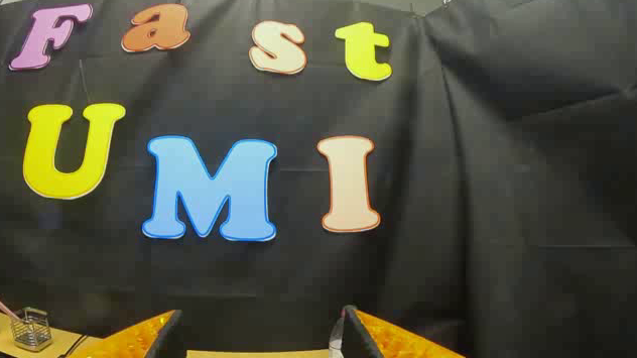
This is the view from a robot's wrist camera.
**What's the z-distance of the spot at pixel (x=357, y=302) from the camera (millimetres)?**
876

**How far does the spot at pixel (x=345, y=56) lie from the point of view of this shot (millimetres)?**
994

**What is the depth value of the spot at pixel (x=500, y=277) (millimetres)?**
677

